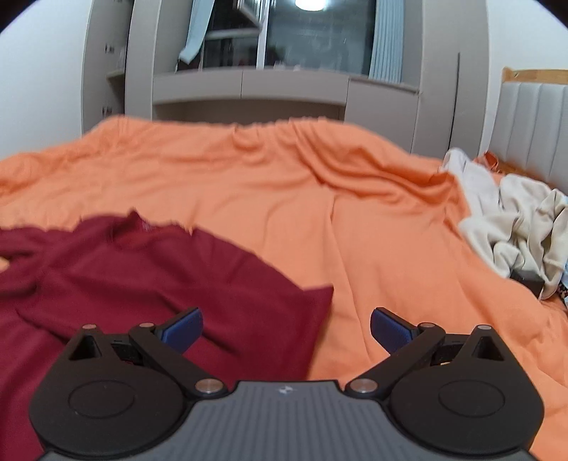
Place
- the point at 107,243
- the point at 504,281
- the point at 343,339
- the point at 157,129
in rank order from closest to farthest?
the point at 343,339 → the point at 504,281 → the point at 107,243 → the point at 157,129

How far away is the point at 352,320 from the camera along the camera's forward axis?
0.252 m

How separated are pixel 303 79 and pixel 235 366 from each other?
1650 mm

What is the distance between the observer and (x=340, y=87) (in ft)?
4.547

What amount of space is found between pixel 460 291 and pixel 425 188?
1.351ft

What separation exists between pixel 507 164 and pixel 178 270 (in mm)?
1318

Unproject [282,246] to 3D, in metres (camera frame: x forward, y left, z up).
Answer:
(0.374, 0.007, 0.000)

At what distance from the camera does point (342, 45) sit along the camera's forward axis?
190.1 cm

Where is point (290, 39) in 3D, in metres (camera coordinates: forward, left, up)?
(1.899, -0.030, 1.929)

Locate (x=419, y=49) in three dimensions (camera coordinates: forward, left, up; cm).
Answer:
(121.2, -87.5, 130.4)

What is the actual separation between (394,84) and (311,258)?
1.553m

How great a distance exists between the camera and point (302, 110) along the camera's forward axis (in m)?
1.575

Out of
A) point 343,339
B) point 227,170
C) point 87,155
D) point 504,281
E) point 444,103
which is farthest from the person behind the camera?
point 444,103

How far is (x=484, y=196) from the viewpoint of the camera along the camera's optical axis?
0.499 m

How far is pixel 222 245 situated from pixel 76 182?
66.3 cm

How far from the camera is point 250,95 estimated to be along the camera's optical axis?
1475 millimetres

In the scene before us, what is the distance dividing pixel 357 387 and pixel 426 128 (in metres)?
1.814

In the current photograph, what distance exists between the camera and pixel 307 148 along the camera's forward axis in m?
0.715

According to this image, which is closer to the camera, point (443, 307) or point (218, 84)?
point (443, 307)

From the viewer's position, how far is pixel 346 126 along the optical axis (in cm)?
71.5

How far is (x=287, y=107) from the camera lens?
158.0cm

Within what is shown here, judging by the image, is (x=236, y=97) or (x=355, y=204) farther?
(x=236, y=97)

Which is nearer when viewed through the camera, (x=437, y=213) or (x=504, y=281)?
(x=504, y=281)
